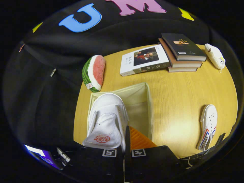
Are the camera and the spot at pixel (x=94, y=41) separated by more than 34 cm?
yes

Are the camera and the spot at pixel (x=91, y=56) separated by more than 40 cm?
yes

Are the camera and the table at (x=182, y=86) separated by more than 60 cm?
no

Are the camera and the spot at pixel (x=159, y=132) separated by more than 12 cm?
yes

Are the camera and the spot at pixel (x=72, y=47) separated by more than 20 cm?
yes

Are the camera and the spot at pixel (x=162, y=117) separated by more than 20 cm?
yes

